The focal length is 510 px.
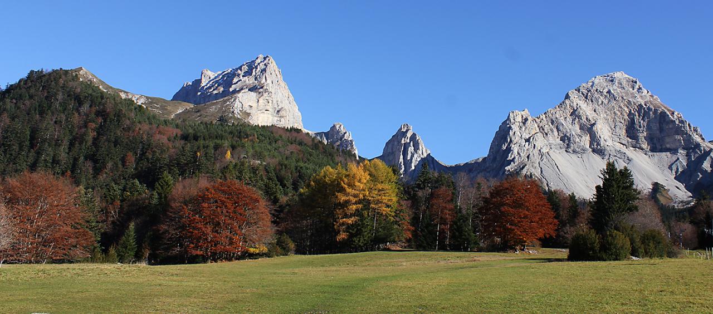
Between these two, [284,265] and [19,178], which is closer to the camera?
[284,265]

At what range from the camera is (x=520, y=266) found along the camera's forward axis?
119 ft

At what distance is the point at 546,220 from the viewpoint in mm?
62969

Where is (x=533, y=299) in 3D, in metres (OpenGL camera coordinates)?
(7.22, -5.79, -20.66)

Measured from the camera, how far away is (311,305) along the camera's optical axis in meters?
21.0

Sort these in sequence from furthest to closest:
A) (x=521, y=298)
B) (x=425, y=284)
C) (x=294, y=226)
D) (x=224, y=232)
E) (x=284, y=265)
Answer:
(x=294, y=226) → (x=224, y=232) → (x=284, y=265) → (x=425, y=284) → (x=521, y=298)

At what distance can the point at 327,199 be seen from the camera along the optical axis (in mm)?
71625

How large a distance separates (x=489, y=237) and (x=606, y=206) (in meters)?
15.8

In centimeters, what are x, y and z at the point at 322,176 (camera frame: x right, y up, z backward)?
(-498, -288, -7388)

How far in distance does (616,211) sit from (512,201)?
15234 millimetres

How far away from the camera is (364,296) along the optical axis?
23.2 m

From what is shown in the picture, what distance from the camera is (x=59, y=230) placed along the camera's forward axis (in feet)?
189

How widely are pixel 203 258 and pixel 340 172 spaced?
71.9 feet

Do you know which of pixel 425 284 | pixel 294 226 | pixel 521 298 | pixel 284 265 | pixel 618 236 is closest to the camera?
pixel 521 298

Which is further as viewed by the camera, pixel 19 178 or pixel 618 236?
pixel 19 178

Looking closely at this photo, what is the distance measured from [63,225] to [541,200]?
5764cm

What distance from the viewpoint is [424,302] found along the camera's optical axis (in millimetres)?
20844

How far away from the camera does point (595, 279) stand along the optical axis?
1037 inches

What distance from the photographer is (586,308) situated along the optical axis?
18.2 metres

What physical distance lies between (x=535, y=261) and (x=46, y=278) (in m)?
35.3

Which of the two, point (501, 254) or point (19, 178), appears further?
point (19, 178)

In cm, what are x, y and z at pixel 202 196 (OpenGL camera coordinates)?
(-1870, -477, -6166)

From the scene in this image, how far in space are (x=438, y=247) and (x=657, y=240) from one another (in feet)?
111
